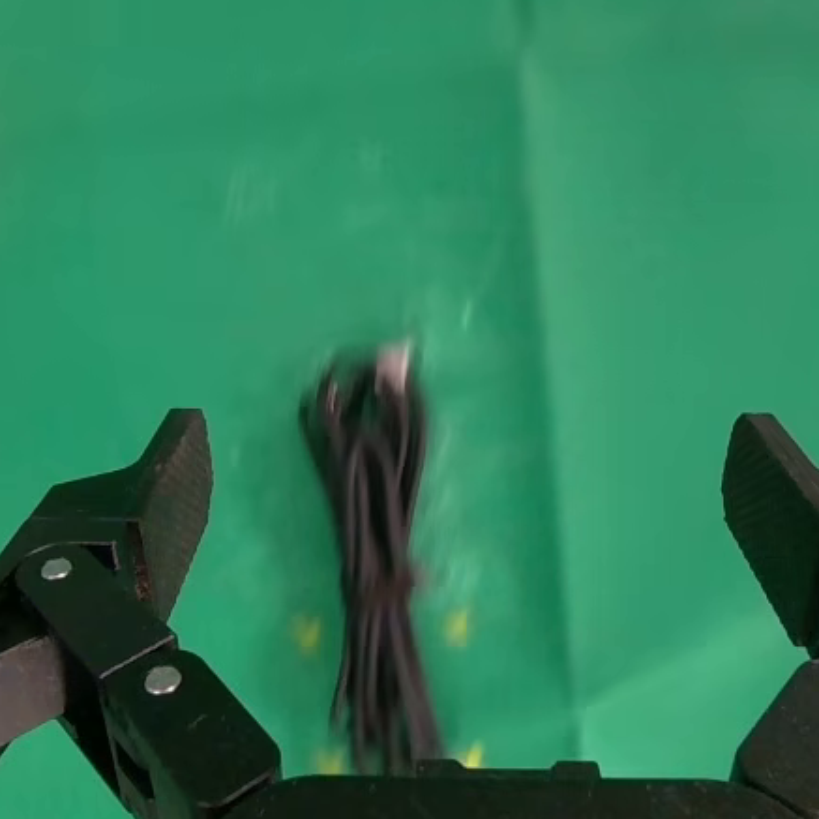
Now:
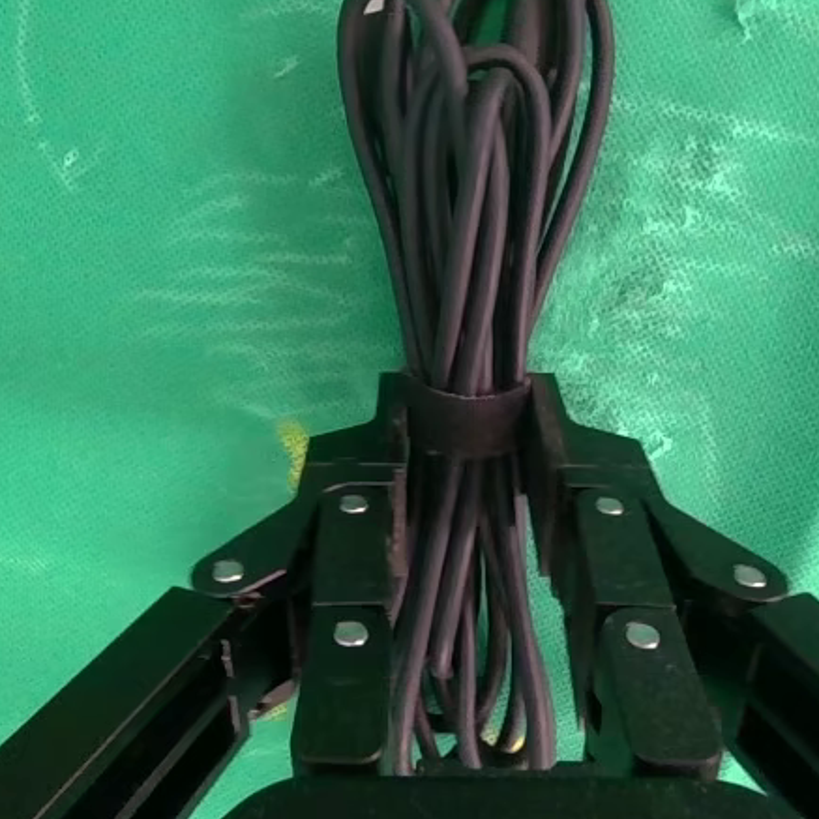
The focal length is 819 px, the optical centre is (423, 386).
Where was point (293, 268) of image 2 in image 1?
[267, 548]
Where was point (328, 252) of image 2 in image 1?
[281, 535]
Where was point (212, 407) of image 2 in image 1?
[252, 626]
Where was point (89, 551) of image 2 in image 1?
hidden
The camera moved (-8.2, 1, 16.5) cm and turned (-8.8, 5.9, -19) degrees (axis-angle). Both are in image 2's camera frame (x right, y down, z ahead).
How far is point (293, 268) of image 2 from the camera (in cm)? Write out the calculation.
Same point in image 1: (267, 548)
Lens distortion: small
With the camera's turn undone = (267, 548) rotated by (8.8, -5.9, 19) degrees = (157, 351)
Shift in x = 157 - 293 = -136 px
Pixels from centre = 157 - 423 = -266 px
Depth = (focal length * move right - pixels from centre * move ahead) / shift = (819 * (-8.2) - (-266) * 16.5) / (-136) = (-6715.8 - (-4389)) / (-136) = -2326.8 / (-136) = 17.1 cm
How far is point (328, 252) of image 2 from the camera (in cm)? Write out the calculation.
Same point in image 1: (281, 535)
Lens distortion: small
With the camera's turn undone = (281, 535) rotated by (8.8, -5.9, 19) degrees = (175, 343)
Shift in x = 175 - 328 = -153 px
Pixels from centre = 175 - 423 = -248 px
Depth = (focal length * move right - pixels from centre * move ahead) / shift = (819 * (-8.2) - (-248) * 16.5) / (-153) = (-6715.8 - (-4092)) / (-153) = -2623.8 / (-153) = 17.1 cm
